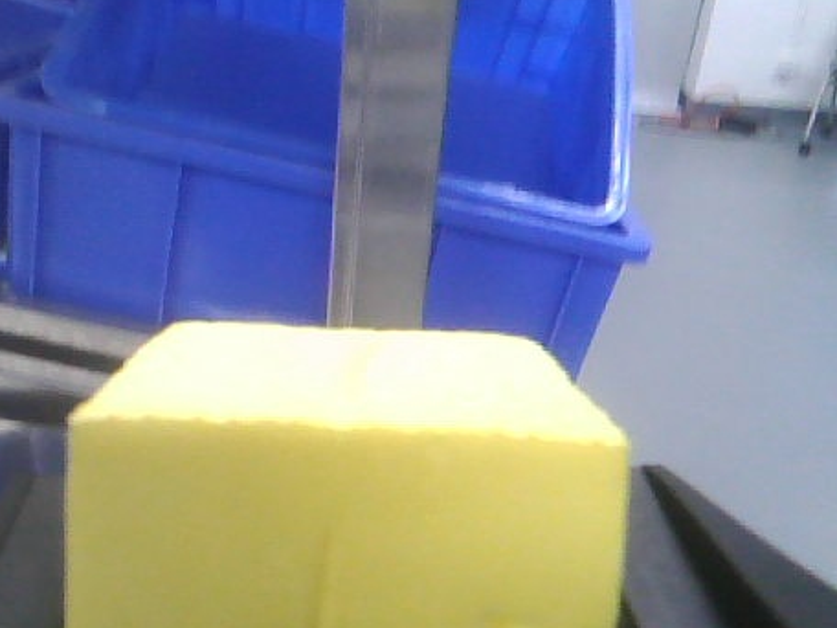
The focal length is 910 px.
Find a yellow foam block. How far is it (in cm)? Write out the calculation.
Pixel: (347, 538)
Edge pixels: (68, 538), (623, 538)
Apparent span = 623 - 68 = 555 px
Physical span ≈ 4.9 cm
Distance from the camera = focal length · physical span / apparent span = 910 · 4.9 / 555 = 8.0 cm
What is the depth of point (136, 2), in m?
0.752
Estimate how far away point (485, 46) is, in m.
0.873
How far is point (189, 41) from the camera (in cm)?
83.7
